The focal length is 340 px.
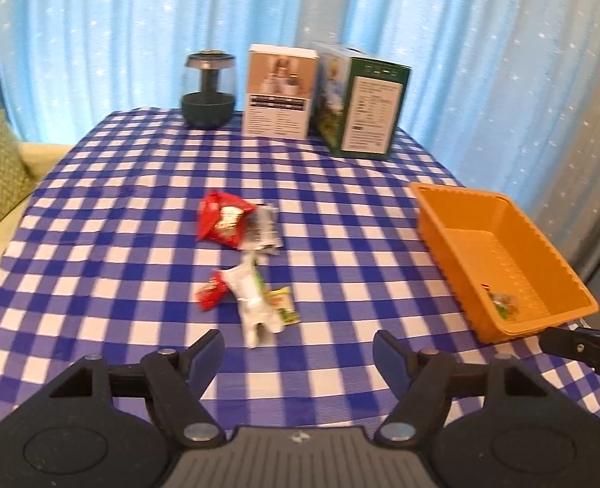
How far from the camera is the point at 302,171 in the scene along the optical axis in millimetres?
576

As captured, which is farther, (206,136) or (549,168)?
(549,168)

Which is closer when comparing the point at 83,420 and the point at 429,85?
the point at 83,420

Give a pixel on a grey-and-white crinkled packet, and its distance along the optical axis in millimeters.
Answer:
(263,228), 409 millimeters

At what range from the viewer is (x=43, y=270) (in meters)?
0.318

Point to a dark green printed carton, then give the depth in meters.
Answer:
(363, 104), 0.578 meters

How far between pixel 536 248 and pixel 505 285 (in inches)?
3.34

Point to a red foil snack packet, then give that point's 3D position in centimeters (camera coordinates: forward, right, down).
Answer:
[221,217], at (39.7, -9.5, -3.2)

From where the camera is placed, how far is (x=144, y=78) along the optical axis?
90.2cm

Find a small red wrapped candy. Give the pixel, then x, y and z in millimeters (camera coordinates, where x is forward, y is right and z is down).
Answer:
(212, 290), at (322, -86, 45)

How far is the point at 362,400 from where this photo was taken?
0.272m

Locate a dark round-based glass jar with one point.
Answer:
(209, 90)

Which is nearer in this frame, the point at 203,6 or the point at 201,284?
the point at 201,284

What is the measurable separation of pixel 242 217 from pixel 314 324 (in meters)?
0.158

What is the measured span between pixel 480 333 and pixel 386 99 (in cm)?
45.2

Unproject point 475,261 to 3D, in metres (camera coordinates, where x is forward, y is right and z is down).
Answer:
(0.453, 0.262, 0.025)

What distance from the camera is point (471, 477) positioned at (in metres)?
0.042

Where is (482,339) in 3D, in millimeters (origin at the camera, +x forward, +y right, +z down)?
(332, 208, 108)

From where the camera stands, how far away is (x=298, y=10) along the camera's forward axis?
0.699 metres

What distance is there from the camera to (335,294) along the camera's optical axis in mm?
370

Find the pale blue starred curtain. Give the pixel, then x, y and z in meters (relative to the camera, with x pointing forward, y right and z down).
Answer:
(488, 60), at (0.744, 0.539, -0.531)

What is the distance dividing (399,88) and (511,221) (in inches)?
12.43

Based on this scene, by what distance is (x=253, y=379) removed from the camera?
27.5 centimetres
